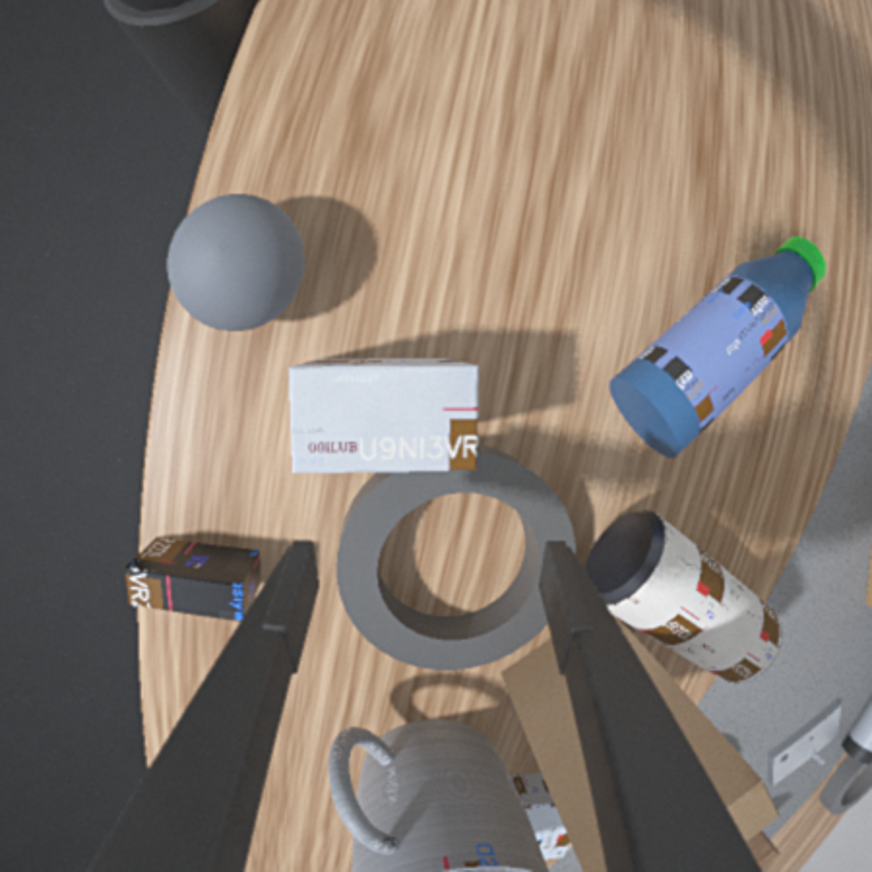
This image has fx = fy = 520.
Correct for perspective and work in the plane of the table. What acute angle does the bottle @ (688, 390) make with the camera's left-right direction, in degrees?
38
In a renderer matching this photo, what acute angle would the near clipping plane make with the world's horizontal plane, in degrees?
12
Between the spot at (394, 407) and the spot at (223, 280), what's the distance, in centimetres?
7.9
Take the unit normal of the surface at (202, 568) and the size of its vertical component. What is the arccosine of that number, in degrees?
90
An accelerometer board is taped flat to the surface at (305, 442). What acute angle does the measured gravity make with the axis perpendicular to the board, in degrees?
0
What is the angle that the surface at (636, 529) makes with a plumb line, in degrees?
0
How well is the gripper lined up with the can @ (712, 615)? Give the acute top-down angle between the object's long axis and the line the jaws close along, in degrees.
36
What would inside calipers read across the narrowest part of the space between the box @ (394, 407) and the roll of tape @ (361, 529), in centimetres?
0.6
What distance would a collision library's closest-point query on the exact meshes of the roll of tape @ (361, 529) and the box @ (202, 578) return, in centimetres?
4.0
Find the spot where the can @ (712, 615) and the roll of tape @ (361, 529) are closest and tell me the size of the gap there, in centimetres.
1.0
